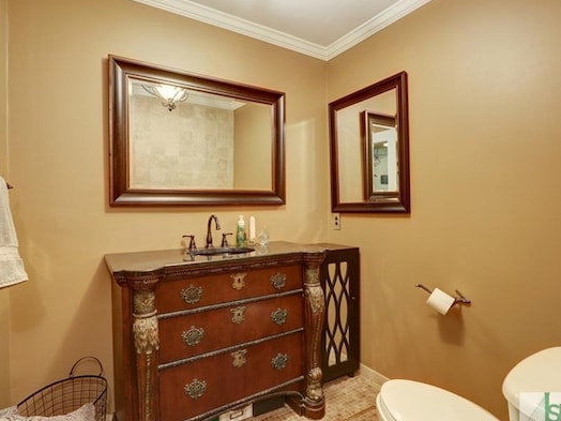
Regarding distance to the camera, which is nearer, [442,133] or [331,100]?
[442,133]

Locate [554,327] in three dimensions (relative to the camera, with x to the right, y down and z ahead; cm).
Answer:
(123, 53, 144)

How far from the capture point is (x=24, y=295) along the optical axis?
174 cm

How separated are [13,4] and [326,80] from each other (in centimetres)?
206

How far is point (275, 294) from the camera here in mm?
1857

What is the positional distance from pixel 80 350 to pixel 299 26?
2541 millimetres

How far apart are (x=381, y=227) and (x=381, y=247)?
5.6 inches

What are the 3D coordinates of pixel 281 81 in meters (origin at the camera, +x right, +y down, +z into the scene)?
(0.01, -1.00, 2.55)

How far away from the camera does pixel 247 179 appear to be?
2.37 m

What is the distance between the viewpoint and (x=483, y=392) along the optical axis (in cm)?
169

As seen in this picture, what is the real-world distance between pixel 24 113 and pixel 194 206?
101 cm

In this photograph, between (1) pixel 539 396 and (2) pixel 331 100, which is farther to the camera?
(2) pixel 331 100

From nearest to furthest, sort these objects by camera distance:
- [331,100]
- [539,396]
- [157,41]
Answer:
[539,396], [157,41], [331,100]

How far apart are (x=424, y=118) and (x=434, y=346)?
4.54ft

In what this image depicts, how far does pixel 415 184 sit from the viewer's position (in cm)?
204

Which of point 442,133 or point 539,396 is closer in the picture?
point 539,396

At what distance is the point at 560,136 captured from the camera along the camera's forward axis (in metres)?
1.42

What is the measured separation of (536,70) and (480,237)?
32.6 inches

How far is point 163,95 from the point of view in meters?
2.09

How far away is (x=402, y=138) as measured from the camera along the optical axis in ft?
6.90

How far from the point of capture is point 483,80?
1695 mm

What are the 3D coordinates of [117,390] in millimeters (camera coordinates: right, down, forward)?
(-897, 991, 1800)

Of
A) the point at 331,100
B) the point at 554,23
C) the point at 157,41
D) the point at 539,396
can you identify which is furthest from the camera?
the point at 331,100
